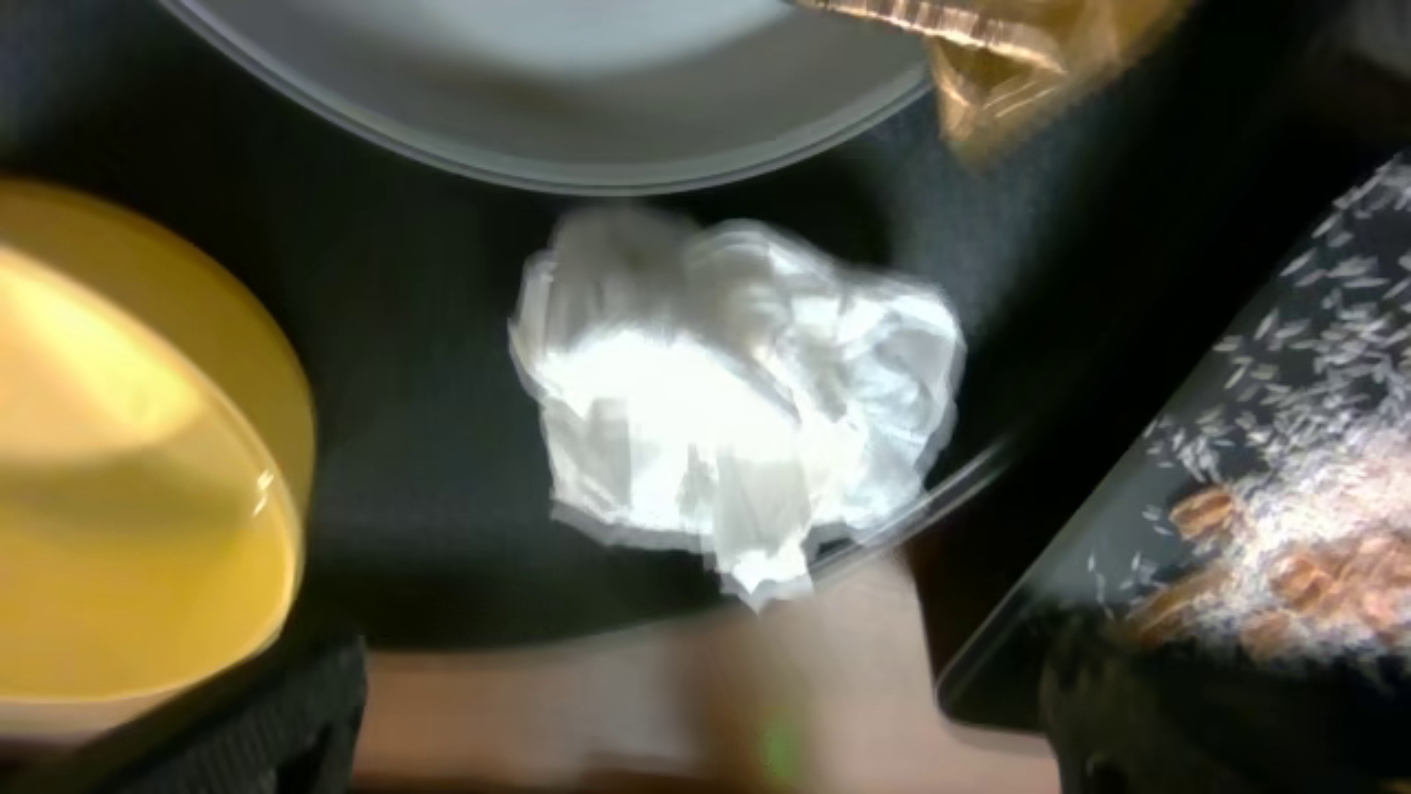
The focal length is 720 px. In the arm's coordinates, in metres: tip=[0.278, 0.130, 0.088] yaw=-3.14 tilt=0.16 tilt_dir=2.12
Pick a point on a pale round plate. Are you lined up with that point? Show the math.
Pale round plate: pixel (609, 98)
Where the gripper would land: (676, 416)
Error right in the picture ≈ -0.012 m
Error up in the picture ≈ 0.053 m
Picture right, in the arm's axes = (cos(yaw), sin(yaw)) = (cos(-3.14), sin(-3.14)) = (-1.000, -0.002)
Picture up, in the arm's axes = (-sin(yaw), cos(yaw)) = (0.002, -1.000)
Move = error right × picture right + error up × picture up = -0.012 × (-1.000, -0.002) + 0.053 × (0.002, -1.000) = (0.012, -0.053) m
Goal = tip + move = (0.278, 0.130) + (0.012, -0.053) = (0.290, 0.077) m
Distance to move = √(0.012² + (-0.053)²) = 0.054 m
Lined up (within 0.02 m)? 0.054 ≥ 0.02, so no
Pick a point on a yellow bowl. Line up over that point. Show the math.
Yellow bowl: pixel (155, 389)
Where the gripper would land: (676, 416)
Error right in the picture ≈ -0.129 m
Error up in the picture ≈ -0.014 m, after correcting for the viewing angle (in raw pixels, the point is above the landing spot)
Picture right, in the arm's axes = (cos(yaw), sin(yaw)) = (cos(-3.14), sin(-3.14)) = (-1.000, -0.002)
Picture up, in the arm's axes = (-sin(yaw), cos(yaw)) = (0.002, -1.000)
Move = error right × picture right + error up × picture up = -0.129 × (-1.000, -0.002) + (-0.014) × (0.002, -1.000) = (0.129, 0.014) m
Goal = tip + move = (0.278, 0.130) + (0.129, 0.014) = (0.407, 0.144) m
Distance to move = √(0.129² + 0.014²) = 0.130 m
Lined up before moving (within 0.02 m)? 0.130 ≥ 0.02, so no
